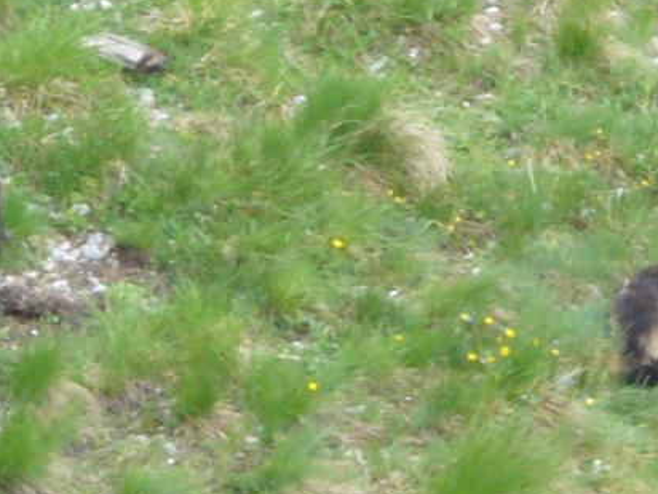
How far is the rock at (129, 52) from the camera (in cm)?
950.0
